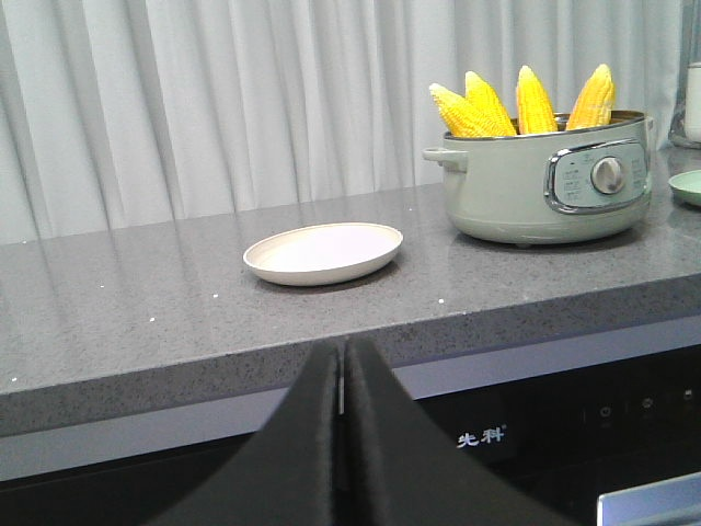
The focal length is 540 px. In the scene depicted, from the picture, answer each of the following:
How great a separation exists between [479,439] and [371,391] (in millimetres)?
509

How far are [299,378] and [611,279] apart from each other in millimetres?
514

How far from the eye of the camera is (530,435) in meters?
0.560

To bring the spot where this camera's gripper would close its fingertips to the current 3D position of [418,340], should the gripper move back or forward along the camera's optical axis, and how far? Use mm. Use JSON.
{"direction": "forward", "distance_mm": 381}

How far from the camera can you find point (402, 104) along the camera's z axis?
1.100m

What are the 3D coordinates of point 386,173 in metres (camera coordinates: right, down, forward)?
(0.097, -0.133, 1.115)

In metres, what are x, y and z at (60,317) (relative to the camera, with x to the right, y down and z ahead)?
(-0.321, 0.091, 0.636)

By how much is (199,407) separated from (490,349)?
0.275 metres

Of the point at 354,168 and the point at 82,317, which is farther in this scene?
the point at 354,168

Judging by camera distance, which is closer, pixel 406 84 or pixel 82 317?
pixel 82 317

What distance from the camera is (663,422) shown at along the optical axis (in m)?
0.581

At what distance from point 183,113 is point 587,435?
0.843 m

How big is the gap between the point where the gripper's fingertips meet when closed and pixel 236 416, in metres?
0.417

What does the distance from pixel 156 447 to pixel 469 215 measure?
42.4cm

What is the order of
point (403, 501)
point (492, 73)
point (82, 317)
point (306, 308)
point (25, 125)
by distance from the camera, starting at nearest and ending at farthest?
1. point (403, 501)
2. point (306, 308)
3. point (82, 317)
4. point (25, 125)
5. point (492, 73)

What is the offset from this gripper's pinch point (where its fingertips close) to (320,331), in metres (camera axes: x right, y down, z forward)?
(-0.017, 0.055, 0.381)

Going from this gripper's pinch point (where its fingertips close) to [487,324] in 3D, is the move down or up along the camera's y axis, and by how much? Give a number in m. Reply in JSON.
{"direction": "down", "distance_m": 0.050}

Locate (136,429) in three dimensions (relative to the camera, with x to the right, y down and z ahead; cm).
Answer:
(-18.4, 17.4, 50.1)

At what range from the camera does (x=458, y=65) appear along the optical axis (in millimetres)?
1081

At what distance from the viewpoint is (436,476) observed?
0.069 meters

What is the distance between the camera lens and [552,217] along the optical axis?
0.601 m

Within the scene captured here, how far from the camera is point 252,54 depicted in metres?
1.022

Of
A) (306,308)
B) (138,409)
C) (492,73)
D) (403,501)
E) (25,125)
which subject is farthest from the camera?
(492,73)

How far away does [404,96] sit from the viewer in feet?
3.598

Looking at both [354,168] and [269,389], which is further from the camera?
[354,168]

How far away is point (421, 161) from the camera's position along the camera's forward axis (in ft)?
3.686

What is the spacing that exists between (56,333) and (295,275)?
26.1 cm
